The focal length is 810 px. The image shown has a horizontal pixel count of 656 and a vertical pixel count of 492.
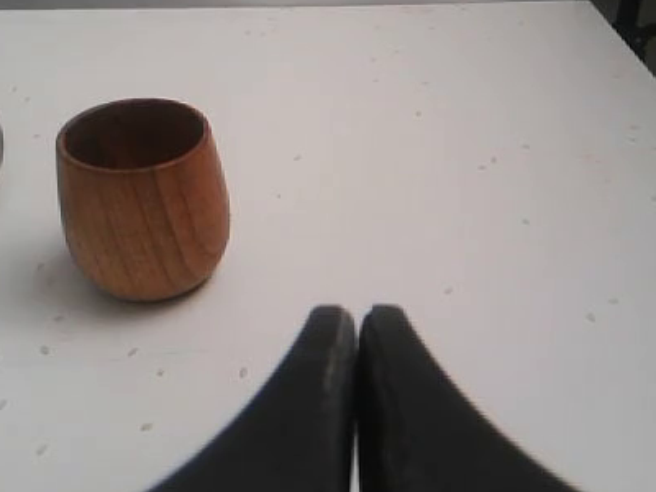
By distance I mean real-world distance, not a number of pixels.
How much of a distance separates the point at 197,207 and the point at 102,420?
0.10 m

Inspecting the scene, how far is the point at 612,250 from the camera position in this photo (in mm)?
423

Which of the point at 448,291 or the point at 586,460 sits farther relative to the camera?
the point at 448,291

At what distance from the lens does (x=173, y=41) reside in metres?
0.62

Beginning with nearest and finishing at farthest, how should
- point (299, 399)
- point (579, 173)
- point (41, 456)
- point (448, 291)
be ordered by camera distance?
point (299, 399) → point (41, 456) → point (448, 291) → point (579, 173)

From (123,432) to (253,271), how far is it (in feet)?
0.35

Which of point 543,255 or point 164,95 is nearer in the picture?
point 543,255

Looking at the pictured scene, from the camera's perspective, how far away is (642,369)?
35.8cm

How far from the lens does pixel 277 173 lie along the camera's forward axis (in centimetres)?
47.7

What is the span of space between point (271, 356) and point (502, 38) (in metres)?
0.38

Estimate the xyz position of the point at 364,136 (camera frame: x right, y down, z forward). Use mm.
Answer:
(24, -70, 511)

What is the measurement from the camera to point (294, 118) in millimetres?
527

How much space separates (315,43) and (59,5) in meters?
0.25

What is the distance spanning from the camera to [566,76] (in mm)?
582

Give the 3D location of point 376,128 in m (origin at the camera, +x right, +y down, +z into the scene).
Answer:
(0.031, -0.076, 0.519)

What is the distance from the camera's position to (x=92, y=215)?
0.34m

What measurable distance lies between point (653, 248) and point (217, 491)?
397 millimetres

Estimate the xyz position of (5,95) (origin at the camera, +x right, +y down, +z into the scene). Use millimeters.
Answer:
(-217, -102, 546)

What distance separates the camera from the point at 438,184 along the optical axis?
46.9 cm

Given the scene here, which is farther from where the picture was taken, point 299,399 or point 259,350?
point 259,350

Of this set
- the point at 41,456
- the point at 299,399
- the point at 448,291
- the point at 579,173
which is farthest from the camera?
the point at 579,173

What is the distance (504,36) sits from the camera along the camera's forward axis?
63.5cm

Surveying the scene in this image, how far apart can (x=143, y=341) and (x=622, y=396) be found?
20.9 centimetres
